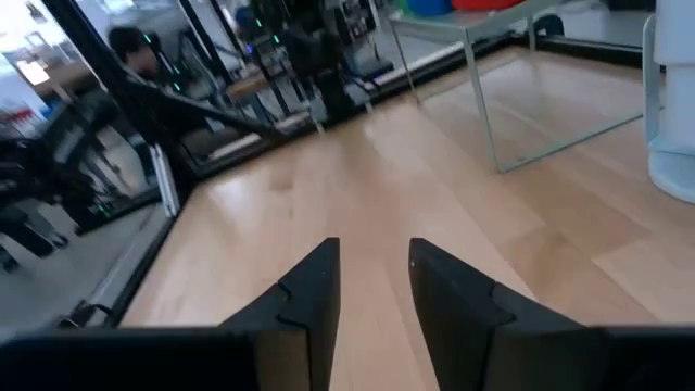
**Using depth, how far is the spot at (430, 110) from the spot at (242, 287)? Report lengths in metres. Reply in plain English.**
The direct distance between the spot at (430, 110) and the spot at (242, 287) works out to 0.406 metres.

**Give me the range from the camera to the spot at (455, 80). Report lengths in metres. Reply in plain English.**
Seen from the camera, the spot at (455, 80) lies at a depth of 0.653 metres.

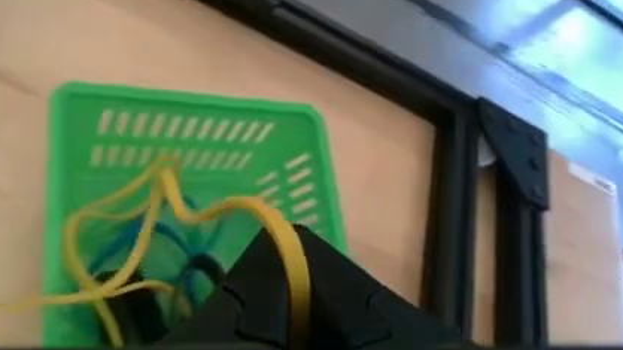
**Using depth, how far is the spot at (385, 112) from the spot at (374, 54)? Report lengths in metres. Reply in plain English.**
The direct distance between the spot at (385, 112) and the spot at (374, 54) works out to 0.038 metres.

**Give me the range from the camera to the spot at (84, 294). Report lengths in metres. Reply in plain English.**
Seen from the camera, the spot at (84, 294) lies at a depth of 0.154 metres.

